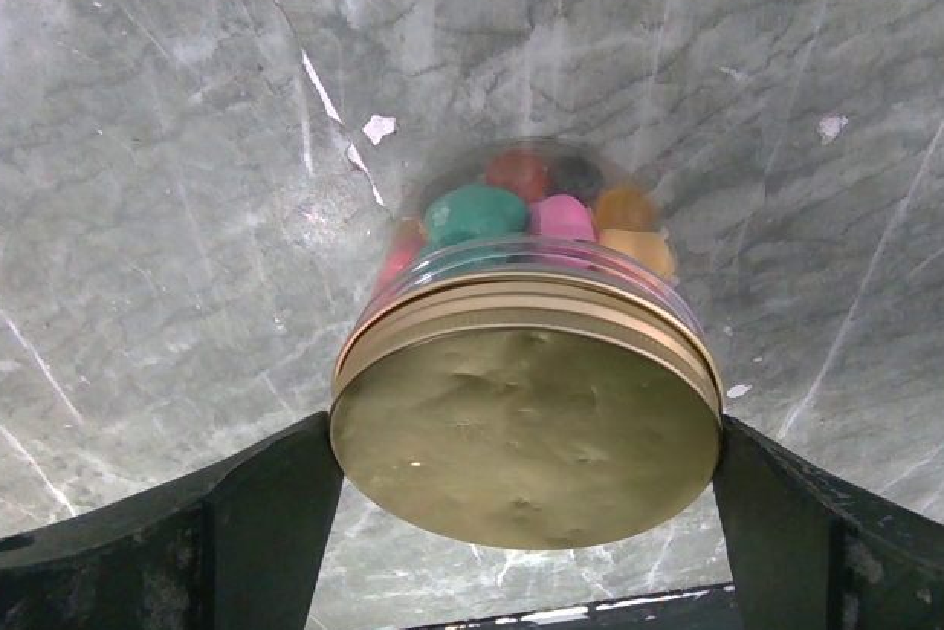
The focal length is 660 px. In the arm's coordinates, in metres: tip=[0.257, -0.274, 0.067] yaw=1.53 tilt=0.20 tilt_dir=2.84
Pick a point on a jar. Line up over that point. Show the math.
Jar: at (524, 416)
Where the gripper would land: (525, 425)
Offset right in the picture ≈ -0.001 m
Offset up in the picture ≈ 0.016 m
Picture right, in the arm's axes = (cos(yaw), sin(yaw)) = (cos(1.53), sin(1.53)) = (0.041, 0.999)
Picture up, in the arm's axes = (-sin(yaw), cos(yaw)) = (-0.999, 0.041)
Move = offset right × picture right + offset up × picture up = -0.001 × (0.041, 0.999) + 0.016 × (-0.999, 0.041) = (-0.016, 0.000) m
Goal = tip + move = (0.257, -0.274) + (-0.016, 0.000) = (0.241, -0.274) m
Length of the move = √((-0.016)² + 0.000²) = 0.016 m
Already lined up (within 0.02 m)? 0.016 < 0.02, so yes
